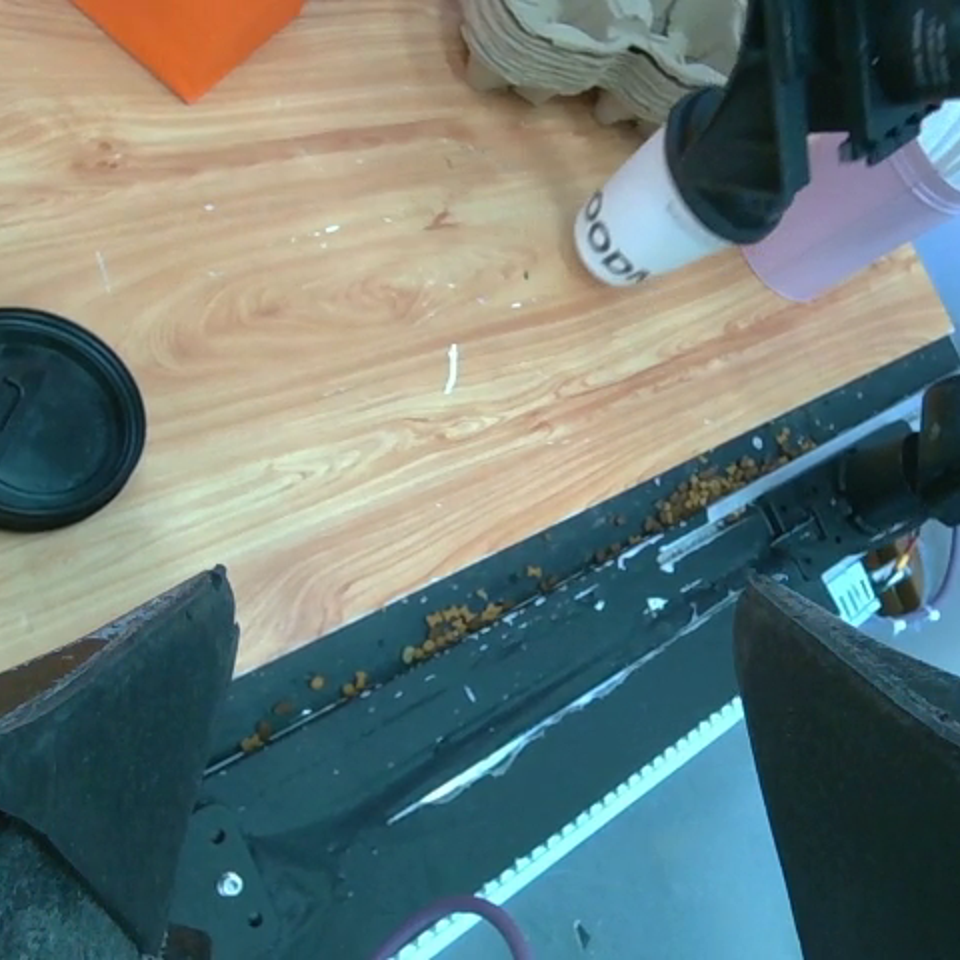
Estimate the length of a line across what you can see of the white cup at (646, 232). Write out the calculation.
Actual size ≈ 6.4 cm
Edges: (615, 175), (667, 270)
Apparent size = √((667 - 615)² + (270 - 175)²) = 108 px
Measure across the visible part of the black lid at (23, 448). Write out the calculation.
Actual size ≈ 9.5 cm
Edges: (23, 309), (23, 531)
Apparent size = 531 - 309 = 222 px
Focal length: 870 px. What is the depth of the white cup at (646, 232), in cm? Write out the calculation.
Depth = focal length × actual size / apparent size = 870 × 6.4 / 108 = 51.6 cm
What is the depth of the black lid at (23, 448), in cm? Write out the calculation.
Depth = focal length × actual size / apparent size = 870 × 9.5 / 222 = 37.2 cm
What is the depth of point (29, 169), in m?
0.426
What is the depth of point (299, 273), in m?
0.486
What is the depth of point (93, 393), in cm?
38.2
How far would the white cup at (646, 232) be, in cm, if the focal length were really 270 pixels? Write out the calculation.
Depth = focal length × actual size / apparent size = 270 × 6.4 / 108 = 16.0 cm
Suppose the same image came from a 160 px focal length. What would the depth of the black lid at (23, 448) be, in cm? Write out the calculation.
Depth = focal length × actual size / apparent size = 160 × 9.5 / 222 = 6.8 cm
